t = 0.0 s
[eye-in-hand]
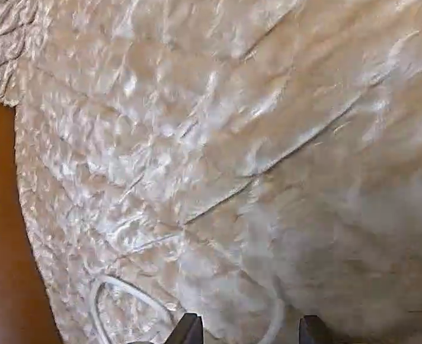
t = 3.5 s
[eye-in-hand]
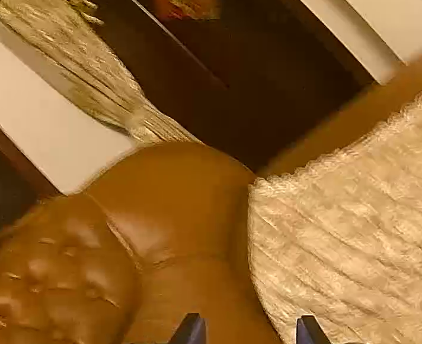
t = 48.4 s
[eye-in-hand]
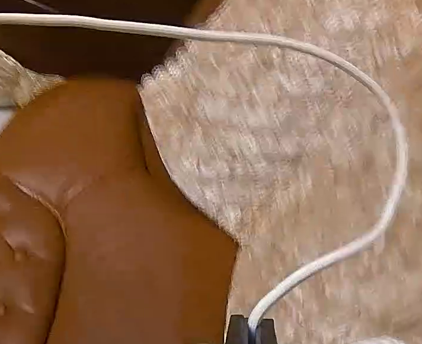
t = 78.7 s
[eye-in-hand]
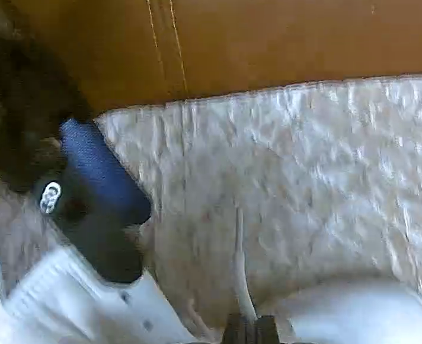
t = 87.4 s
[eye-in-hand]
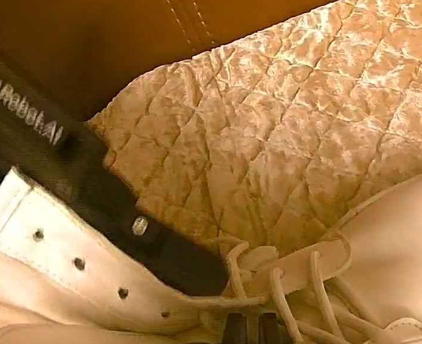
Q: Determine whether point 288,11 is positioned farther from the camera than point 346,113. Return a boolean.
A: True
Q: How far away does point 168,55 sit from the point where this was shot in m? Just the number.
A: 0.452
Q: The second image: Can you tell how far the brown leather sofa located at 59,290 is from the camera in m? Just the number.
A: 0.720
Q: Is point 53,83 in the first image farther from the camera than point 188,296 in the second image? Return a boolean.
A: False
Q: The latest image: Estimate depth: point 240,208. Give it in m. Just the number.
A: 0.347
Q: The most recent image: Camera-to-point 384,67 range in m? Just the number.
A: 0.367
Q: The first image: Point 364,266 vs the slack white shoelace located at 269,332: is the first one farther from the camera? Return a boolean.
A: False
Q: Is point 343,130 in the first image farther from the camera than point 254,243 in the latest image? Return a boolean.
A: False
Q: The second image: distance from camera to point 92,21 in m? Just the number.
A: 2.001
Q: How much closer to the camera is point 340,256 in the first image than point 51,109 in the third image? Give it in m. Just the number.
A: 0.739
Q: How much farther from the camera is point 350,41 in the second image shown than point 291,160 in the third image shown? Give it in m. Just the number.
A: 1.009
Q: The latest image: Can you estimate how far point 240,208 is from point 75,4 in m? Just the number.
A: 0.267
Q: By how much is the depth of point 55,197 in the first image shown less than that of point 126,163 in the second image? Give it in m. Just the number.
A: 0.599
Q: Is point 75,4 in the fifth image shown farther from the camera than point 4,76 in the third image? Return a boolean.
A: False
